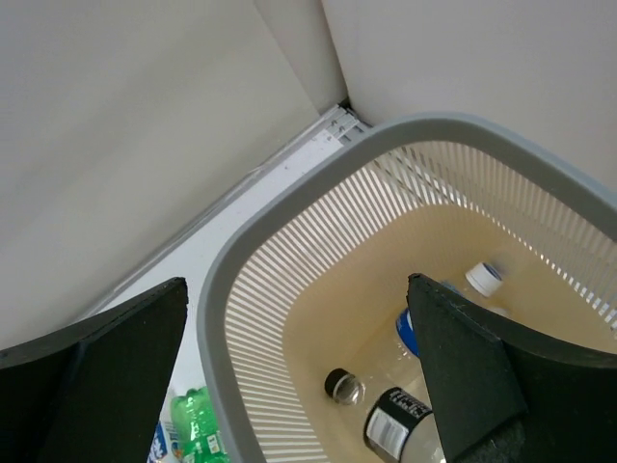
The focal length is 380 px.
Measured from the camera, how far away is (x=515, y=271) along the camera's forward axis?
334 millimetres

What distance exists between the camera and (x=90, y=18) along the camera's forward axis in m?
0.52

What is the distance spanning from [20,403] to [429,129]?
0.912 ft

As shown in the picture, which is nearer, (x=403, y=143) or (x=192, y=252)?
(x=403, y=143)

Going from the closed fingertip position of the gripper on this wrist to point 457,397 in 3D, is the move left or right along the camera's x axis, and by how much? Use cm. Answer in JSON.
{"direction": "right", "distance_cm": 4.4}

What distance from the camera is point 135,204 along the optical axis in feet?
2.40

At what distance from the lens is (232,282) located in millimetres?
295

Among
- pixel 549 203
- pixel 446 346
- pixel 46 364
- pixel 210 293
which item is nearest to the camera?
pixel 46 364

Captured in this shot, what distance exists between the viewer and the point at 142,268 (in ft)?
2.61

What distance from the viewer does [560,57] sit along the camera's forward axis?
313 mm

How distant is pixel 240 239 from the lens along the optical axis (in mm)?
291

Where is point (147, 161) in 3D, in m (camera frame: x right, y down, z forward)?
(-0.296, -0.132, 0.688)

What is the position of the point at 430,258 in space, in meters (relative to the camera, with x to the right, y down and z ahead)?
(0.124, 0.026, 0.395)

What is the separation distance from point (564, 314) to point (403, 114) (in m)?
0.42

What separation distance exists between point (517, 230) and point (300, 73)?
556mm

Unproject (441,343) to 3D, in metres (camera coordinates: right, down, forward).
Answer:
(0.038, 0.032, 0.110)

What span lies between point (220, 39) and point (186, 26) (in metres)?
0.06

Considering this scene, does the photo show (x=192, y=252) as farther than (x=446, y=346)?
Yes

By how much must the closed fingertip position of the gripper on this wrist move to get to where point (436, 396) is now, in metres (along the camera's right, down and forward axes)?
(0.044, 0.031, -0.033)

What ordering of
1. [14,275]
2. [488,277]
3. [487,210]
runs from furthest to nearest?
[14,275], [488,277], [487,210]

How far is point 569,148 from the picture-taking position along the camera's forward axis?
1.187 ft

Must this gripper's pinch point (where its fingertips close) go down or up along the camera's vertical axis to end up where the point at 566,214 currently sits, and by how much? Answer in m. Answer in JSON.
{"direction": "up", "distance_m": 0.031}

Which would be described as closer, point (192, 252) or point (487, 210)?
point (487, 210)

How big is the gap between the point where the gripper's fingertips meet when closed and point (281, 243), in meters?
0.17

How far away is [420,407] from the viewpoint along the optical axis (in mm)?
306

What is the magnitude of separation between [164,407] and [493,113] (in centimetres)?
59.6

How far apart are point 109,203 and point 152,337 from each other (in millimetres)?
677
